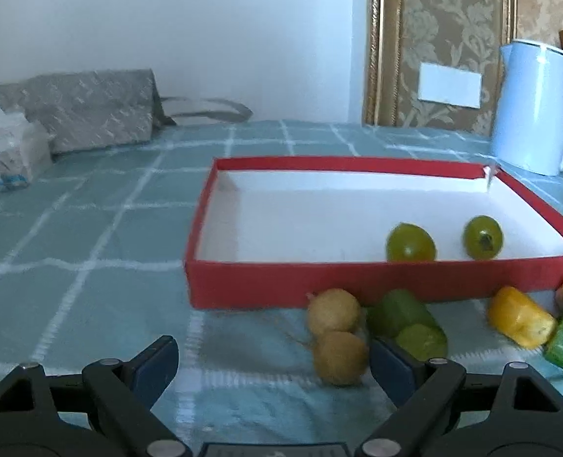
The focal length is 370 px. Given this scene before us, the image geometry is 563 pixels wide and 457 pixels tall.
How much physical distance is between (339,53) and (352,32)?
0.063 metres

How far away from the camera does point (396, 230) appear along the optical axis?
23.6 centimetres

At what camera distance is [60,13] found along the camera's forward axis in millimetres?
644

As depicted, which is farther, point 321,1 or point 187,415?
point 321,1

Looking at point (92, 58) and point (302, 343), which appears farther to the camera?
point (92, 58)

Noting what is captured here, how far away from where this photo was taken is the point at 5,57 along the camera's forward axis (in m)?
0.657

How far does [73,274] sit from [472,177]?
0.407m

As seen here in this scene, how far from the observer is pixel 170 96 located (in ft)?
2.564

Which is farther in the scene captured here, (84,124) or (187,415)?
(84,124)

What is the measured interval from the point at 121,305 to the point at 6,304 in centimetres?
9.2

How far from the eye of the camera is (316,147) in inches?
20.43

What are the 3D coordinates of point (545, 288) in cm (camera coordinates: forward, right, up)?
(21.9, 19.7, -4.1)

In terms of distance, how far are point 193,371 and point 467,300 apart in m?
0.175

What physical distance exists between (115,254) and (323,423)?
0.197m

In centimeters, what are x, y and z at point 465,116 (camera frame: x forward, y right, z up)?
(78.7, 44.6, 27.8)

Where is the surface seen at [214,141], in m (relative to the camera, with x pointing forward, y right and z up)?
(0.542, -0.102, 0.133)

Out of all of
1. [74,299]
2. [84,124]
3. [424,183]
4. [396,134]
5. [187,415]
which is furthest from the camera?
[396,134]

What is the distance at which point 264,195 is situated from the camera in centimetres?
34.8

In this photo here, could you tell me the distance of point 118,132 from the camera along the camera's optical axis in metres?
0.509

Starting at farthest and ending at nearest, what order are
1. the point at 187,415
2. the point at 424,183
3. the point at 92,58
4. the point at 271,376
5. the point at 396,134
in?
the point at 92,58, the point at 396,134, the point at 424,183, the point at 271,376, the point at 187,415

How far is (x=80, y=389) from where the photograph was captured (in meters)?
0.081

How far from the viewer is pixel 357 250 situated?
10.50 inches

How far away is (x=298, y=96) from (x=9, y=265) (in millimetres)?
721
